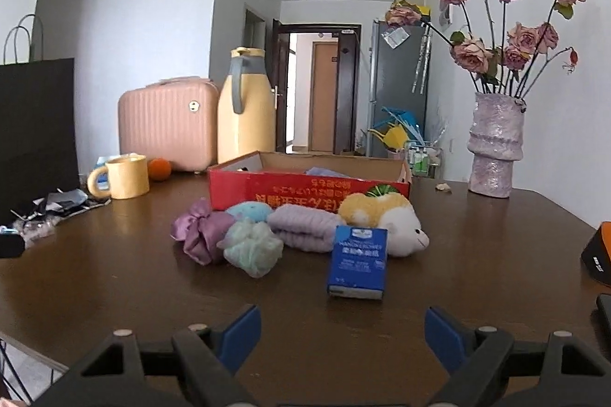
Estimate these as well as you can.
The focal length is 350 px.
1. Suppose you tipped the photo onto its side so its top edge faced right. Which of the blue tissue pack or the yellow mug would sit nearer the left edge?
the blue tissue pack
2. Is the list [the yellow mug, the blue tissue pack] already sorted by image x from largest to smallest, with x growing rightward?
no
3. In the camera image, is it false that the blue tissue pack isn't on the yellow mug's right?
yes
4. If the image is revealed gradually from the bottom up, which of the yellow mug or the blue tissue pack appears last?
the yellow mug
